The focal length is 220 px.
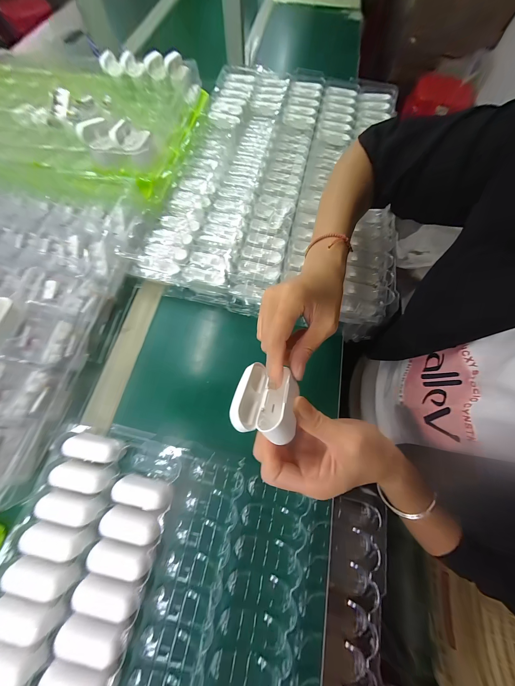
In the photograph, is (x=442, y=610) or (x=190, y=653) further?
(x=442, y=610)

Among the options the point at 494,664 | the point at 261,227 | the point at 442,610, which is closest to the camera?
the point at 261,227

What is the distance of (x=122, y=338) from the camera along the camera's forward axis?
0.344 metres

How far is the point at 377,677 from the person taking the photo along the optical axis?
0.198 metres

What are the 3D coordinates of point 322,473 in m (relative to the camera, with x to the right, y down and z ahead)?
(0.052, 0.105, 0.182)

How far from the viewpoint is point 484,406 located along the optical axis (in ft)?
0.634

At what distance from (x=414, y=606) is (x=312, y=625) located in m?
0.692

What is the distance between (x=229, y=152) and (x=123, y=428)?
0.519 m

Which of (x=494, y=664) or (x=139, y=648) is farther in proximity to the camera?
(x=494, y=664)

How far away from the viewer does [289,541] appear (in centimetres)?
25.1

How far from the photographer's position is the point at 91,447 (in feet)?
0.858

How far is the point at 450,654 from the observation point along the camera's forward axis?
0.522 metres

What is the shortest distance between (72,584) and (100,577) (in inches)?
1.20

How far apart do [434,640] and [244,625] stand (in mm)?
734

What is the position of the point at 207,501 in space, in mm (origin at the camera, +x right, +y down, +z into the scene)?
(-59, 188, 265)

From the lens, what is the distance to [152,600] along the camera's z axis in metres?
0.235

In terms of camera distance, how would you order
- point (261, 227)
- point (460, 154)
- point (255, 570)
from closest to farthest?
1. point (460, 154)
2. point (255, 570)
3. point (261, 227)

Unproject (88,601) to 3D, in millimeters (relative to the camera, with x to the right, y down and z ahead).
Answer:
(-162, 249, 216)

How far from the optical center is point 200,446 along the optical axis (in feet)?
0.932

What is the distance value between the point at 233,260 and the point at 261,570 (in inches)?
15.12

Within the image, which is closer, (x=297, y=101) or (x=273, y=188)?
(x=273, y=188)

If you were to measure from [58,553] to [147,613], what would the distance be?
4.31 inches

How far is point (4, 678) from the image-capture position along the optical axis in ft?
0.651
